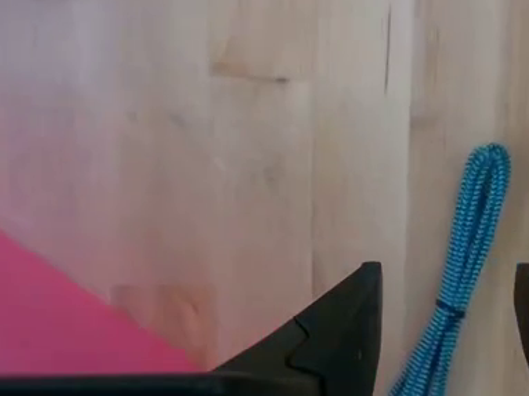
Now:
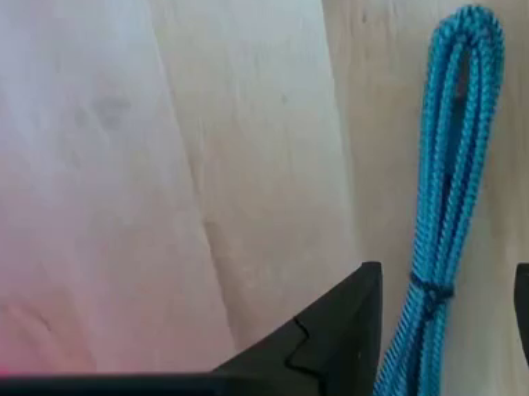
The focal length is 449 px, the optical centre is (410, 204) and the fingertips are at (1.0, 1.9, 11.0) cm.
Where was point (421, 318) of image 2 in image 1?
[443, 329]
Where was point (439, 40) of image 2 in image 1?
[475, 162]
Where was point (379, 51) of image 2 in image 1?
[438, 160]
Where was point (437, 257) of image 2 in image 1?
[457, 290]
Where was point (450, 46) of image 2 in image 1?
[481, 166]
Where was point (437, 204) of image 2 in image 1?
[462, 256]
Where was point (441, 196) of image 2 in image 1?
[465, 252]
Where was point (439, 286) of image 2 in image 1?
[457, 309]
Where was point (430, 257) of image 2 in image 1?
[453, 289]
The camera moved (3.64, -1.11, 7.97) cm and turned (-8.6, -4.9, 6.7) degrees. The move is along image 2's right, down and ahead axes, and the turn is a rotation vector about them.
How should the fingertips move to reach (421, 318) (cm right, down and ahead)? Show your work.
In image 1: (443, 329)
Lens distortion: small
Corrected for the turn = (443, 329) rotated by (8.6, 4.9, -6.7) degrees = (491, 253)
Parallax in x = 491 - 421 = 70 px
Pixels from centre = 491 - 410 = 81 px
Depth = (focal length × move right - pixels from centre × move ahead) / parallax = (449 × 3.64 - 81 × 7.97) / 70 = (1634.36 - 645.57) / 70 = 988.79 / 70 = 14.1 cm
Right of the camera = (x - centre x) × depth / focal length = (421 - 410) × 14.1 / 449 = 0.3 cm
Down from the camera = (y - centre y) × depth / focal length = (318 - 204) × 14.1 / 449 = 3.6 cm
From the fingertips = (right, down, depth) - fingertips = (0.3, 3.6, 14.1) - (1.0, 1.9, 11.0) = (-0.7, 1.7, 3.1) cm
Would the fingertips close on that exact spot? no
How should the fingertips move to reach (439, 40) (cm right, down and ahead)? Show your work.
In image 1: (475, 162)
Lens distortion: small
Corrected for the turn = (475, 162) rotated by (8.6, 4.9, -6.7) degrees = (507, 81)
Parallax in x = 507 - 439 = 68 px
Pixels from centre = 507 - 410 = 97 px
Depth = (focal length × move right - pixels from centre × move ahead) / parallax = (449 × 3.64 - 97 × 7.97) / 68 = (1634.36 - 773.09) / 68 = 861.27 / 68 = 12.7 cm
Right of the camera = (x - centre x) × depth / focal length = (439 - 410) × 12.7 / 449 = 0.8 cm
Down from the camera = (y - centre y) × depth / focal length = (40 - 204) × 12.7 / 449 = -4.6 cm
From the fingertips = (right, down, depth) - fingertips = (0.8, -4.6, 12.7) - (1.0, 1.9, 11.0) = (-0.2, -6.5, 1.7) cm
Would the fingertips close on that exact spot? no
